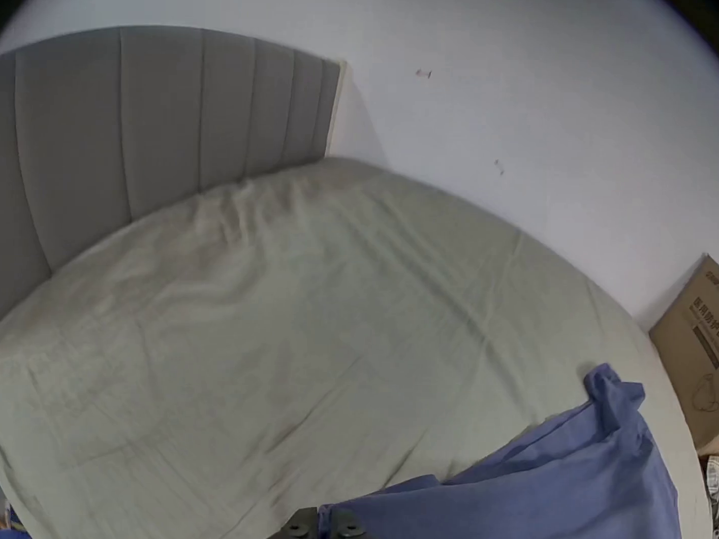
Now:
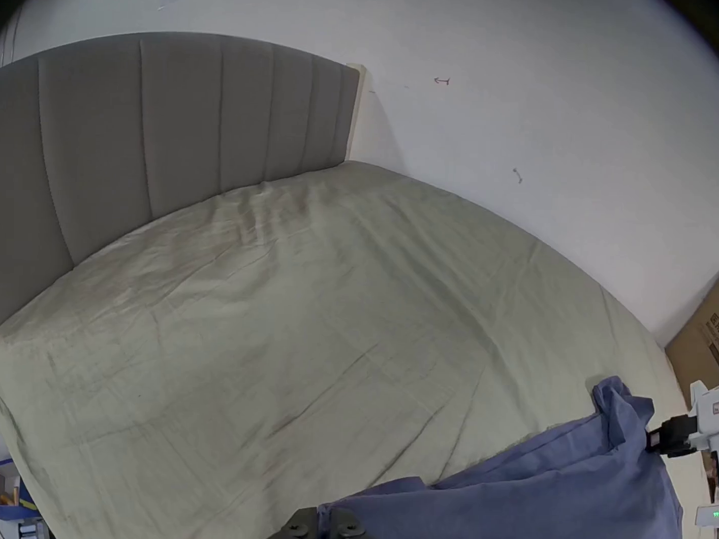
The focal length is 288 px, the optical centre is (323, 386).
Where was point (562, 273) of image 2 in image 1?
[546, 263]
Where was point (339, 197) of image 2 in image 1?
[322, 193]
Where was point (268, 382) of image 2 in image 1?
[265, 389]
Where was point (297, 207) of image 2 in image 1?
[280, 204]
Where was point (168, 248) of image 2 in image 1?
[150, 251]
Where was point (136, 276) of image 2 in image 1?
[117, 282]
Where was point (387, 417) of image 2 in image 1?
[391, 420]
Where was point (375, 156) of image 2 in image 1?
[355, 151]
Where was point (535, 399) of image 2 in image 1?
[531, 392]
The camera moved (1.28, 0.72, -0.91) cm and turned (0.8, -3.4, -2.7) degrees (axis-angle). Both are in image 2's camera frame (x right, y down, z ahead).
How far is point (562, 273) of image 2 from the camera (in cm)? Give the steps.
In image 1: (546, 263)
Lens distortion: too large to triangulate
Estimated depth ≈ 55.3 cm
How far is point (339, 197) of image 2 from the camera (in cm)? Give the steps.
In image 1: (322, 193)
Lens distortion: too large to triangulate
Estimated depth ≈ 51.2 cm
